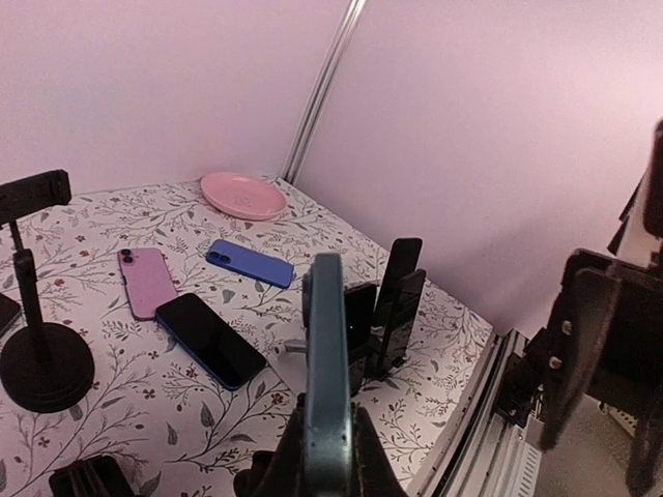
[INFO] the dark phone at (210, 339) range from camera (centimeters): 40.6
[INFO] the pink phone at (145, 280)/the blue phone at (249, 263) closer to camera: pink phone
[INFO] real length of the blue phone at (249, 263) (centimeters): 15.0
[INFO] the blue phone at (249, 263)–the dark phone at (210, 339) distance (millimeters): 193
